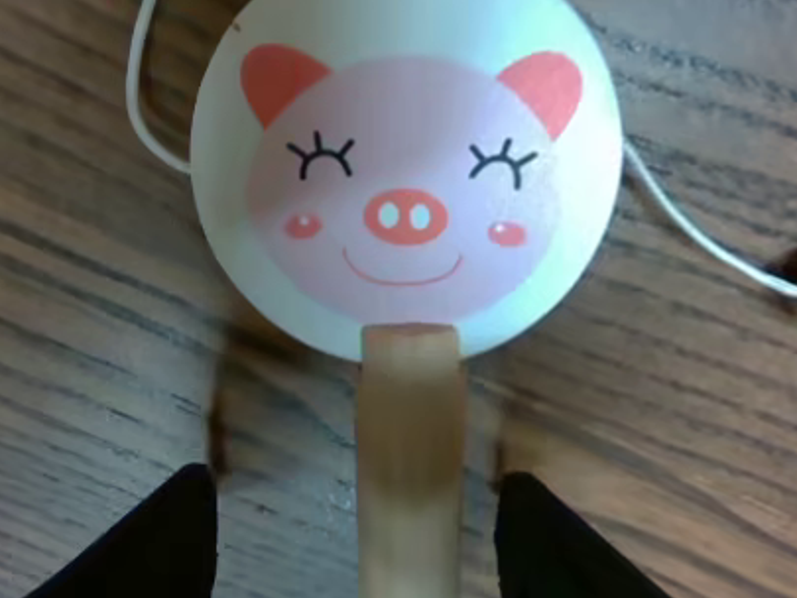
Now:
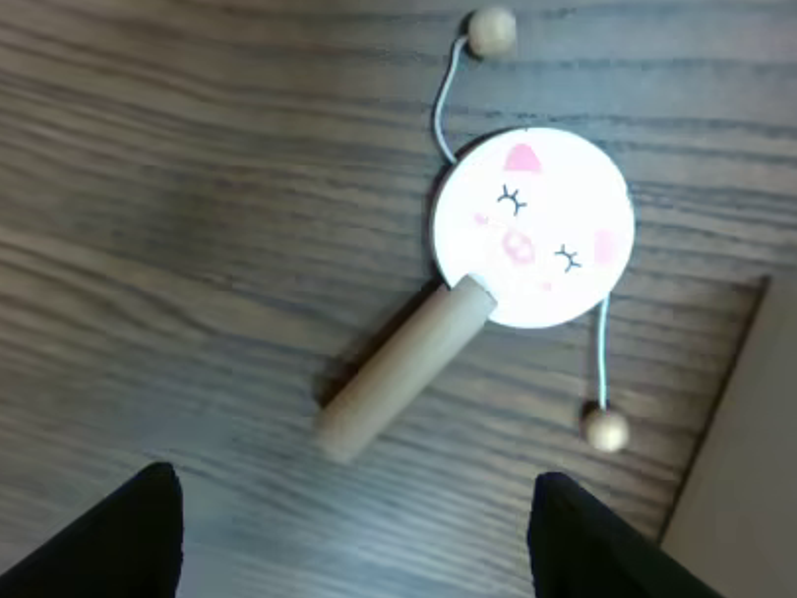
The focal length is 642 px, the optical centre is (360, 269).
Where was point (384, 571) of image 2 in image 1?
out of view
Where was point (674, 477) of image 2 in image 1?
out of view
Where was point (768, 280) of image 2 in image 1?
out of view
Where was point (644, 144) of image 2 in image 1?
out of view
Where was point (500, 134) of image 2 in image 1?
out of view
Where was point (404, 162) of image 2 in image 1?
out of view
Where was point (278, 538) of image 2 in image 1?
out of view
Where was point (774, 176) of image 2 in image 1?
out of view
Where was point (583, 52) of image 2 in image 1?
out of view
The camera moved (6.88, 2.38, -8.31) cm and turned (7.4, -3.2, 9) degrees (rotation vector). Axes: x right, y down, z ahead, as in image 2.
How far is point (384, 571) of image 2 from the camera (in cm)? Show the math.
Match in image 1: out of view, so can't triangulate
Estimated depth ≈ 19.5 cm
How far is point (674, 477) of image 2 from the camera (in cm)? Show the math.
Match in image 1: out of view, so can't triangulate
Estimated depth ≈ 18.5 cm
